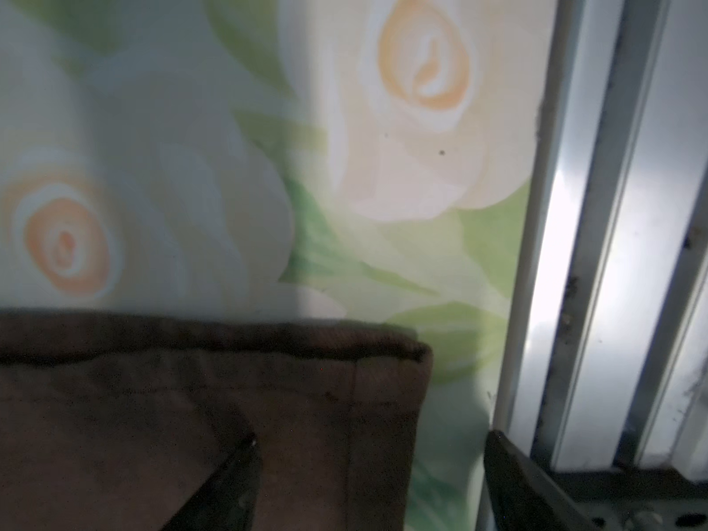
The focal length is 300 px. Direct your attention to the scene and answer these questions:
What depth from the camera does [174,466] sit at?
0.304ft

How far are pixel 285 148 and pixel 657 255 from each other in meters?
0.103

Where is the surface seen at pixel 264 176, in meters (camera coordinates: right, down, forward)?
(-0.022, -0.020, 0.076)

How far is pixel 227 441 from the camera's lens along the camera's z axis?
0.297 ft

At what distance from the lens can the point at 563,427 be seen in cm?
9.3

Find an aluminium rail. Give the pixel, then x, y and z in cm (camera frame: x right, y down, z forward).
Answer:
(604,230), at (6.9, -0.9, 7.9)

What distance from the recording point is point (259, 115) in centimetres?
7.2

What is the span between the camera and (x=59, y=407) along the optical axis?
89 mm

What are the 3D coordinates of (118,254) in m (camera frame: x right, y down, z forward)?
(-0.061, -0.003, 0.081)

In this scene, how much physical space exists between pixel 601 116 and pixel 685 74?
0.060 ft

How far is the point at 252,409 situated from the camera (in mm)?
88

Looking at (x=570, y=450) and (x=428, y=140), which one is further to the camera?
(x=570, y=450)

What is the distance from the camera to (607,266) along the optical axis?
3.15 inches

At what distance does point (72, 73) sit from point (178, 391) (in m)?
0.076

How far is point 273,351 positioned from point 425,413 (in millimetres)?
50

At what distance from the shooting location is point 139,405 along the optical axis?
8.8 cm
